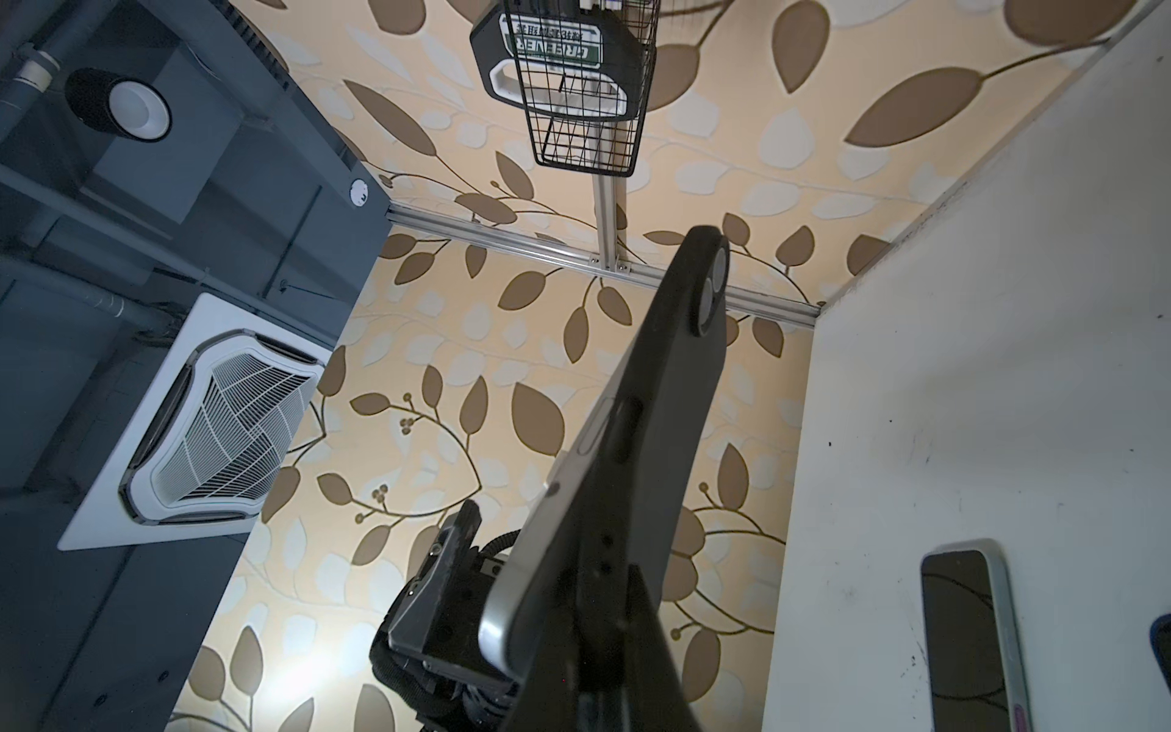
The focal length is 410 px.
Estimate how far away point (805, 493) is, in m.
0.635
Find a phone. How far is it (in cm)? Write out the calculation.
Pixel: (973, 649)
Endpoints: (926, 644), (1016, 634)
Size in pixels = √((1016 - 926)² + (644 - 634)²) = 91 px
Physical size ≈ 6.9 cm
Distance = focal length · physical size / size in pixels = 410 · 6.9 / 91 = 31.1 cm
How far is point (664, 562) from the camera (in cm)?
13.2
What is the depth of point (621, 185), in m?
0.658
